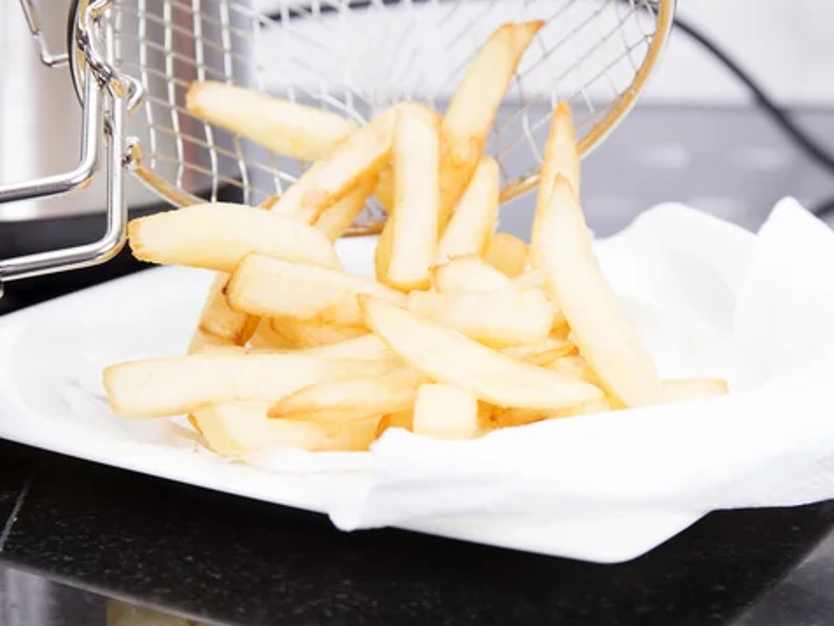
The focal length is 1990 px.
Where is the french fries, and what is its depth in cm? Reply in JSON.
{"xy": [419, 300], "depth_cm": 55.1}
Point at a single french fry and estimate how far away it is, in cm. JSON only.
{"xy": [219, 381], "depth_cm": 52.0}
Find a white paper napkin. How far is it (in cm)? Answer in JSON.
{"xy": [696, 453], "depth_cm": 47.5}
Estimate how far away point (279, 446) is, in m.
0.512
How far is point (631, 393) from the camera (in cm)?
53.1
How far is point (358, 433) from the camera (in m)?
0.531
